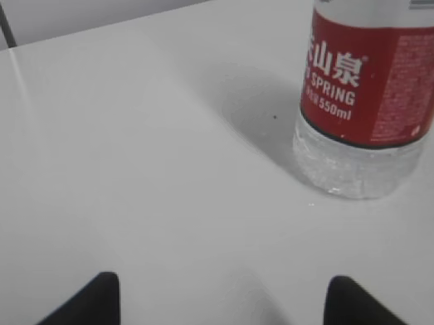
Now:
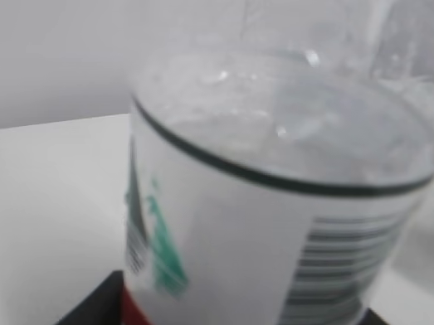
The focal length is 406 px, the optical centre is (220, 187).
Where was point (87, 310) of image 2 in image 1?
on the gripper
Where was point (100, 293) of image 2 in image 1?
on the gripper
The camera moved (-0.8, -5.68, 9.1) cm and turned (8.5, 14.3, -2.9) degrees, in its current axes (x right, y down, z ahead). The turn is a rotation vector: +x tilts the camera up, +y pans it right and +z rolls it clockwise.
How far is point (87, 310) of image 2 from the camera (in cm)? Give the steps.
Same point in image 1: it moves with the camera, so can't triangulate
Estimated depth ~ 9.2 cm
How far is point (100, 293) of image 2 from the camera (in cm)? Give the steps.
Same point in image 1: it moves with the camera, so can't triangulate
Estimated depth ~ 10.1 cm
